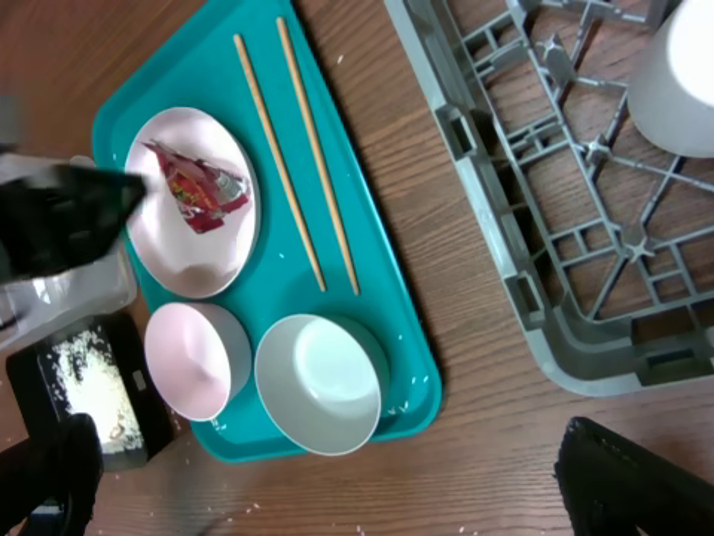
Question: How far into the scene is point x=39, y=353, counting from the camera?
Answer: It's 67.7cm away.

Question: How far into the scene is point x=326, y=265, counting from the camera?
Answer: It's 42.0cm away.

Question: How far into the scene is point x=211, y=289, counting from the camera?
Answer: It's 47.2cm away.

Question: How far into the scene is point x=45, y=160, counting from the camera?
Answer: It's 50.5cm away.

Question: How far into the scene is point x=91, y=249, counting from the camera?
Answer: It's 31.3cm away.

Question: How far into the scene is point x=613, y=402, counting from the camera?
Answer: It's 33.3cm away.

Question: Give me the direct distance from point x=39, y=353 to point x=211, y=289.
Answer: Around 39.6cm.

